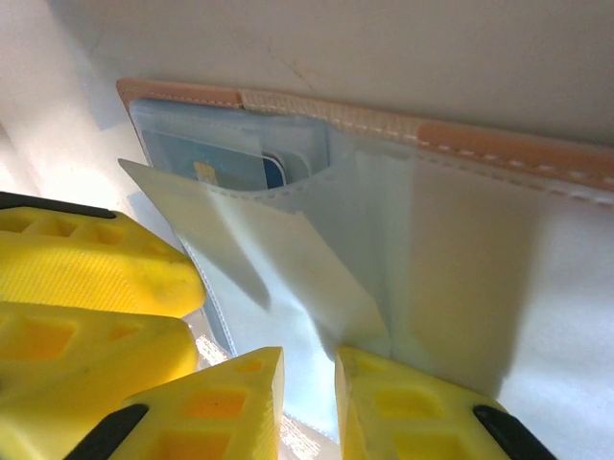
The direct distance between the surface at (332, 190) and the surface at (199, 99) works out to 4.2 cm.
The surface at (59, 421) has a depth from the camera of 6.5 cm.
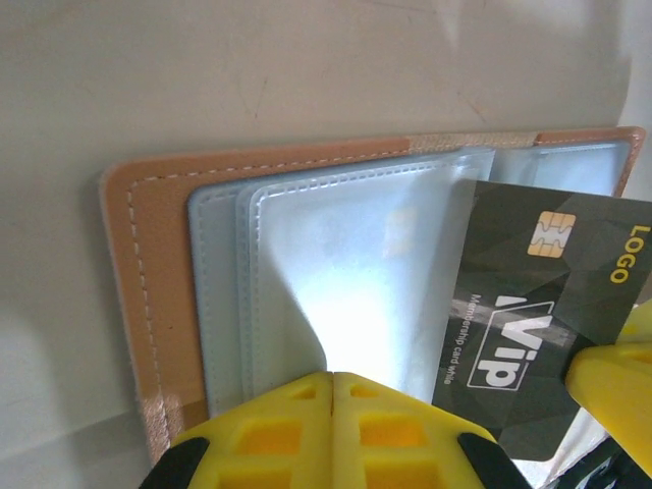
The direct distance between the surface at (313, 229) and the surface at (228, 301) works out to 2.0 cm.
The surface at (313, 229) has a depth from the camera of 7.5 cm.
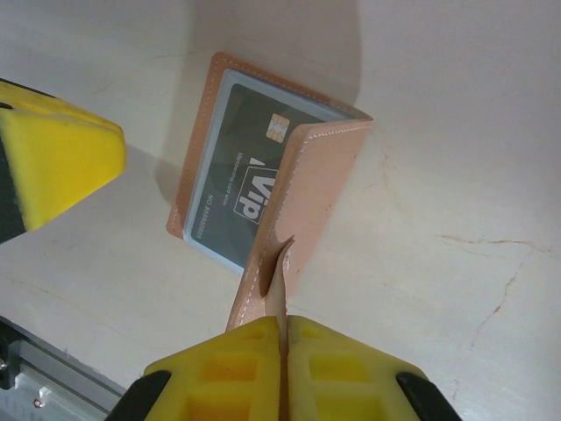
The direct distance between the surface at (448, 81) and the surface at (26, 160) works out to 15.0 cm.
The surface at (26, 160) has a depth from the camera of 9.3 cm.
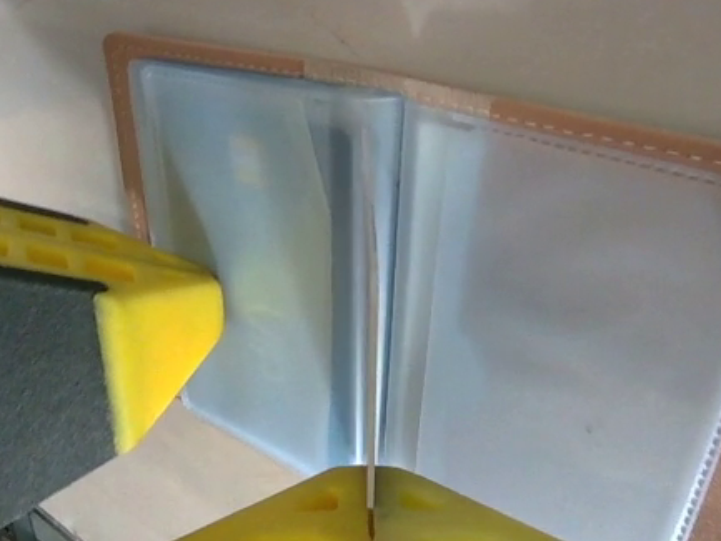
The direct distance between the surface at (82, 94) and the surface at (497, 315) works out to 13.1 cm.
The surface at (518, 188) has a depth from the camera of 11.3 cm.
